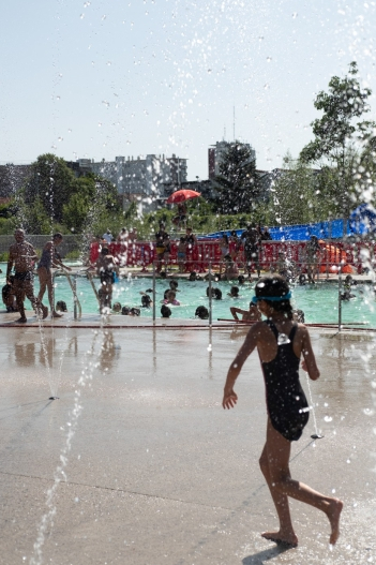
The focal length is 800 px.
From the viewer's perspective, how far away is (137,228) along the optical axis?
46.0 meters

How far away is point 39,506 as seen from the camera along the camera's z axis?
5.19 m

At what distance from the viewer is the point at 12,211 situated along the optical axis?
262 feet

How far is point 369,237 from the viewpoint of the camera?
32842 millimetres

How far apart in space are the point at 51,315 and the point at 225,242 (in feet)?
49.2

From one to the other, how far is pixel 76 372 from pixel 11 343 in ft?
9.54

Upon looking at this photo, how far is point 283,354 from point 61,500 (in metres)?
1.89

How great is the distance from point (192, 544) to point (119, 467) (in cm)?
159

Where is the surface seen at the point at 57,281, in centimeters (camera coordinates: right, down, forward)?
(-559, -5, 3430)

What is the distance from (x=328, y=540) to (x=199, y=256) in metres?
26.7

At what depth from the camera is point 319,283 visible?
86.5 ft

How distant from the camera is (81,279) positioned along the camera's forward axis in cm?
3508

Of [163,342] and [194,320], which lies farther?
[194,320]

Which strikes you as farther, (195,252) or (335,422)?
(195,252)

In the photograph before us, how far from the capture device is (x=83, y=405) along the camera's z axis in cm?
817

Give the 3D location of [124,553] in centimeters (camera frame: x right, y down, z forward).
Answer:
(-35, 150, 442)

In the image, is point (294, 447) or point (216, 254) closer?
point (294, 447)

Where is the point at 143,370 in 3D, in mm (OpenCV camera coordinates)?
(-571, 1114, 10154)

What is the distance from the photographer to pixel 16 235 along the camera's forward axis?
15.3 meters

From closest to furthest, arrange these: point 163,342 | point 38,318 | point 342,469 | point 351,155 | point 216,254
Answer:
1. point 342,469
2. point 163,342
3. point 38,318
4. point 216,254
5. point 351,155

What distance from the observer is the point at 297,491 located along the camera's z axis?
449 centimetres

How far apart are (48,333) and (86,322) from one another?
1.76 m

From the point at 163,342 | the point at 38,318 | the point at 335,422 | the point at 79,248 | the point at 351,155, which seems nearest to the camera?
the point at 335,422
